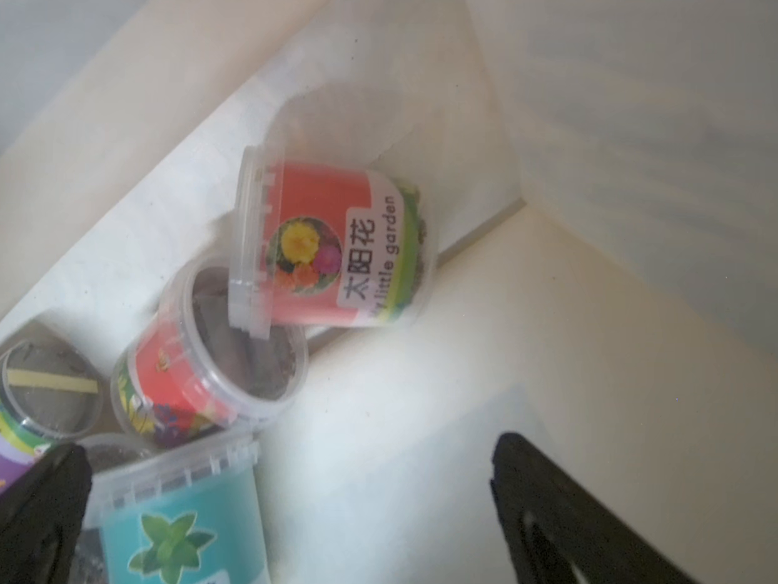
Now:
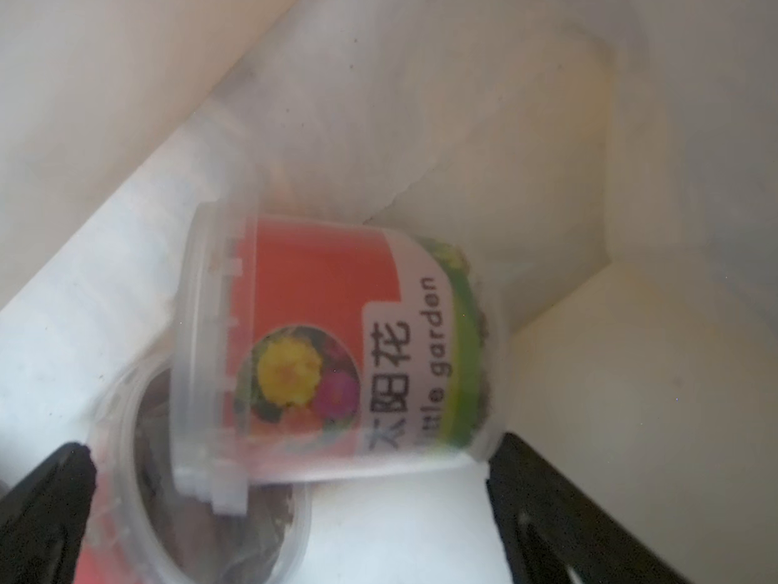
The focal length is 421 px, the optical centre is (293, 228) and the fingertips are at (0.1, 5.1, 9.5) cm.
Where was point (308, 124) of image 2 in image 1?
[320, 97]
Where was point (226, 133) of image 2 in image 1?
[263, 100]
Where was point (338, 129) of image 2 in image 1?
[342, 101]
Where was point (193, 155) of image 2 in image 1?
[240, 115]
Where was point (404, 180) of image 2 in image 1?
[387, 141]
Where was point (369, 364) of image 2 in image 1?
[348, 243]
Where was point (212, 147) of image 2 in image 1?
[253, 110]
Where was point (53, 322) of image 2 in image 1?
[132, 231]
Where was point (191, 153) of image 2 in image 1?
[239, 113]
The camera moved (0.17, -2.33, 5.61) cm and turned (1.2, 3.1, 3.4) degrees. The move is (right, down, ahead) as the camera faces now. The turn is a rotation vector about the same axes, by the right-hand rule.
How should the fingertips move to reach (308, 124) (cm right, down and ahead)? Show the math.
In image 1: (320, 97)
Lens distortion: small, but non-square pixels can throw off triangulation
Estimated depth ≈ 13.1 cm
Right of the camera ≈ 0.5 cm
Down from the camera ≈ -3.0 cm
From the fingertips = (right, down, depth) - fingertips = (0.5, -3.0, 13.1) - (0.1, 5.1, 9.5) = (0.4, -8.1, 3.6) cm
Is that point where the fingertips would close? no
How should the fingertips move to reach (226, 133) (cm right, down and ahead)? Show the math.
In image 1: (263, 100)
Lens distortion: small, but non-square pixels can throw off triangulation
Estimated depth ≈ 13.5 cm
Right of the camera ≈ -2.2 cm
Down from the camera ≈ -2.8 cm
From the fingertips = (right, down, depth) - fingertips = (-2.2, -2.8, 13.5) - (0.1, 5.1, 9.5) = (-2.3, -7.9, 4.0) cm
Is that point where the fingertips would close? no
